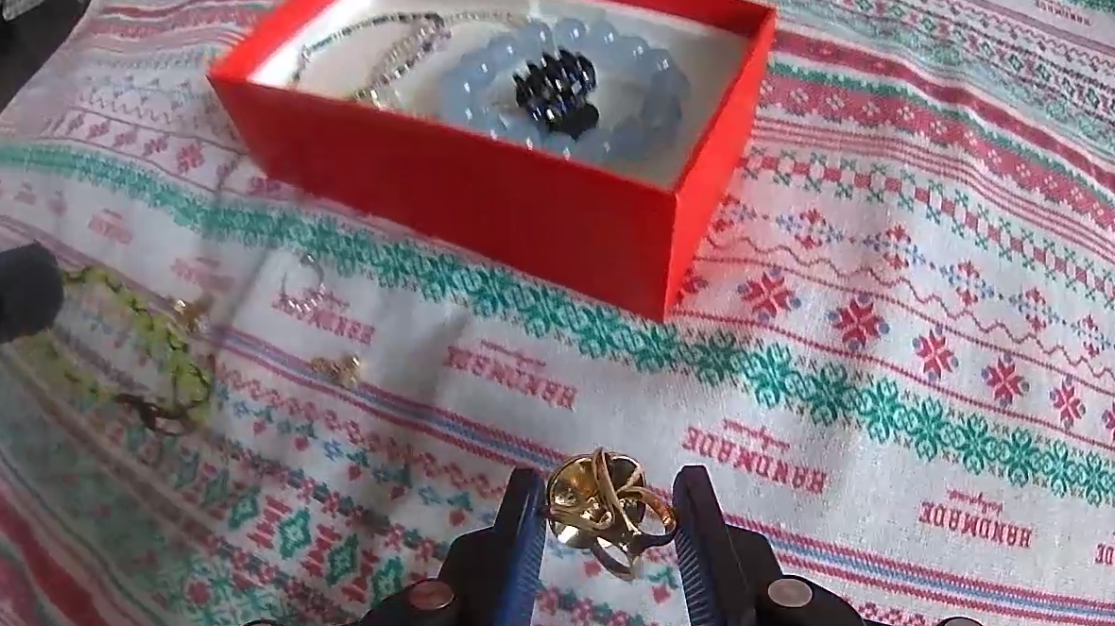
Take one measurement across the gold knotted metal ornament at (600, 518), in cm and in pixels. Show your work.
Actual span ≈ 2.1 cm
Opposite edges: (571, 546), (645, 476)
Span in pixels = √((645 - 571)² + (546 - 476)²) = 102 px
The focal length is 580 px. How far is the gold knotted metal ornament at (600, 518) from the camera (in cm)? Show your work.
Distance = focal length × actual span / span in pixels = 580 × 2.1 / 102 = 11.9 cm
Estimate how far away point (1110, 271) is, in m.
0.172
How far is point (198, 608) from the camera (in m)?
0.124
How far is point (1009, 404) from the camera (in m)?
0.153
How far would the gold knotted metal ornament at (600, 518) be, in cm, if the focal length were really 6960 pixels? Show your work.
Distance = focal length × actual span / span in pixels = 6960 × 2.1 / 102 = 143.3 cm
